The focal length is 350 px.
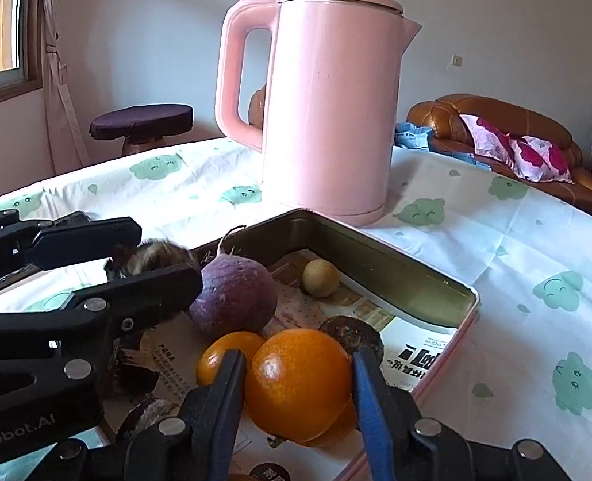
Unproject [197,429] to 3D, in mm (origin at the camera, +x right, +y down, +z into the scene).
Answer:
(-23, 44, 72)

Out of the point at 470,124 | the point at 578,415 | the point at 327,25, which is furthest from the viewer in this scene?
the point at 470,124

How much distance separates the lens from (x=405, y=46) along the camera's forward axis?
298 mm

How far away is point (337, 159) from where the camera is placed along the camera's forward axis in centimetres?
31.9

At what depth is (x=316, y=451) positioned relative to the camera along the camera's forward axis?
0.472ft

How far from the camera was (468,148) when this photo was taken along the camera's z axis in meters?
2.109

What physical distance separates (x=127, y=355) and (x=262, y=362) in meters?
0.080

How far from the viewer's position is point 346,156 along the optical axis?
1.044 ft

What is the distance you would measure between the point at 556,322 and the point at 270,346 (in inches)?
10.49

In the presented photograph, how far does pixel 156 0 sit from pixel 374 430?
2.540m

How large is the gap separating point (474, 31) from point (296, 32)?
2952 millimetres

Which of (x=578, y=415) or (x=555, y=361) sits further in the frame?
(x=555, y=361)

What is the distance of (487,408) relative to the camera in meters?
0.166

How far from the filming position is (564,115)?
2787mm

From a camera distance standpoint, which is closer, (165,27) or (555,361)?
(555,361)

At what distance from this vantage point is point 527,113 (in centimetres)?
249.4

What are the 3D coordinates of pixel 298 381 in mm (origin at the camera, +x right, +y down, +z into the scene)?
(1, 42, 100)

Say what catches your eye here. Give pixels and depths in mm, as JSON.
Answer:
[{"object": "table", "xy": [580, 333], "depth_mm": 224}, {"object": "tin tray", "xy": [407, 264], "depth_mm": 221}]
